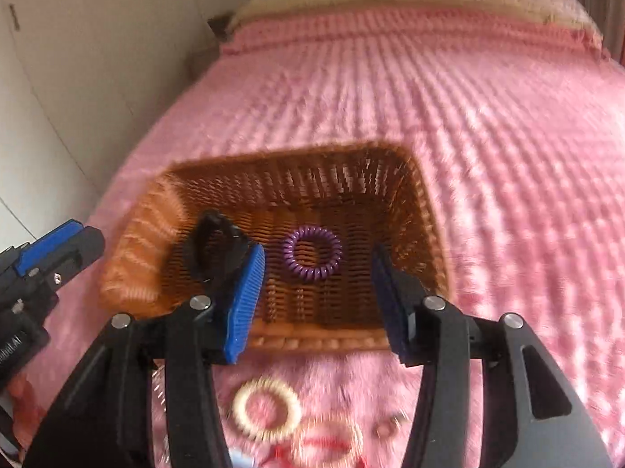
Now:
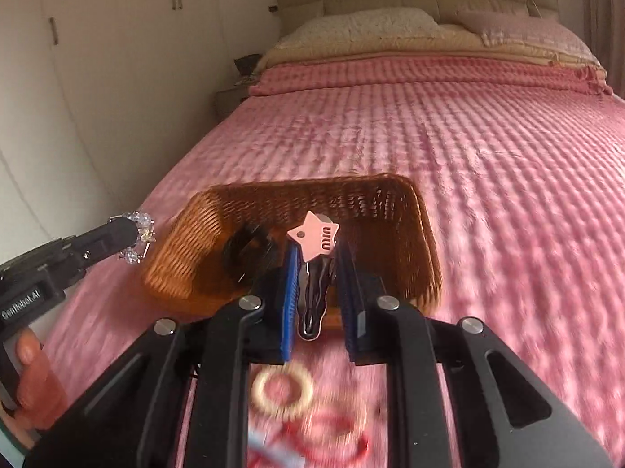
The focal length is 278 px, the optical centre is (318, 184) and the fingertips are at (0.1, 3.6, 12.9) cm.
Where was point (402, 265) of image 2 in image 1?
[399, 254]
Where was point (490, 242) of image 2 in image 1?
[499, 221]
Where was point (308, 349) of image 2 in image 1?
[291, 363]
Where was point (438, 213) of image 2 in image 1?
[438, 186]
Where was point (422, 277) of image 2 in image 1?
[425, 268]
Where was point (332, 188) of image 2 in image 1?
[312, 160]
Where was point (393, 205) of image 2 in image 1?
[385, 178]
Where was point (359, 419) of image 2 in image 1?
[355, 440]
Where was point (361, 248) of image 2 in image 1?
[348, 232]
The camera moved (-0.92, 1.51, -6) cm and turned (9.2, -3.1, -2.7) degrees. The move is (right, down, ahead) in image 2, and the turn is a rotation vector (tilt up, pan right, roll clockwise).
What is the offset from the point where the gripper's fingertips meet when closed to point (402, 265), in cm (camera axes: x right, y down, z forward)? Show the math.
Same point in image 1: (399, 254)
Lens distortion: small
Without the rotation = (399, 254) rotated by (-9.2, 3.1, 2.7) degrees = (416, 310)
Shift in y = 310 − 265 = 45 px
Pixels from centre = 310 − 184 = 126 px
Depth = (focal length × move down − pixels from centre × move ahead) / shift = (278 × 1.51 − 126 × (-6)) / 45 = (419.78 − (-756)) / 45 = 1175.78 / 45 = 26.1 cm
Right of the camera ≈ 8.5 cm
Down from the camera ≈ 8.2 cm
Offset = (right, down, depth) − fingertips = (8.5, 8.2, 26.1) − (0.1, 3.6, 12.9) = (8.4, 4.6, 13.2) cm
If I closed now, would that point be between the fingertips? no
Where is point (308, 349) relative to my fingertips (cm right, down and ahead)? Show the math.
Same point in image 1: (291, 363)
Lens distortion: significant, but it mostly cancels in the depth
Without the rotation = (291, 363) rotated by (-9.2, 3.1, 2.7) degrees = (293, 432)
Shift in y = 432 − 349 = 83 px
Pixels from centre = 432 − 184 = 248 px
Depth = (focal length × move down − pixels from centre × move ahead) / shift = (278 × 1.51 − 248 × (-6)) / 83 = (419.78 − (-1488)) / 83 = 1907.78 / 83 = 23.0 cm
Right of the camera ≈ -1.0 cm
Down from the camera ≈ 15.8 cm
Offset = (right, down, depth) − fingertips = (-1.0, 15.8, 23.0) − (0.1, 3.6, 12.9) = (-1.1, 12.2, 10.1) cm
If I closed now, would that point be between the fingertips? no
